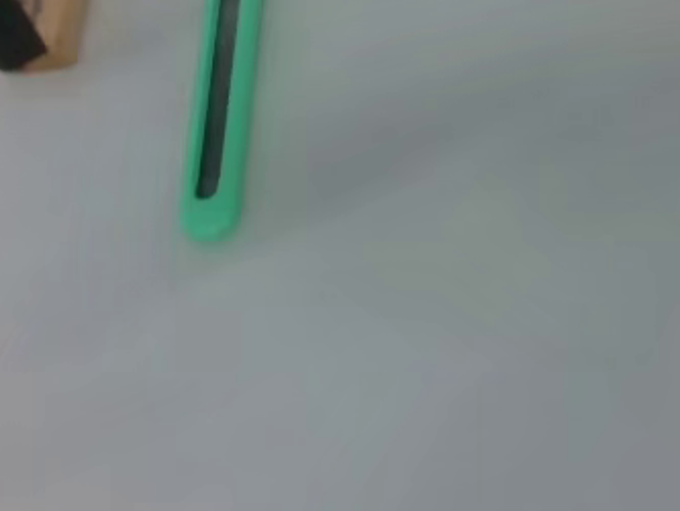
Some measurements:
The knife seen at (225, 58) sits 0.34 m from the camera.
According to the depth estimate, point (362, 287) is 0.30 m from the camera.
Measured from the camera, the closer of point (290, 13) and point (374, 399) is point (374, 399).
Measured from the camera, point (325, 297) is 0.30 m away.
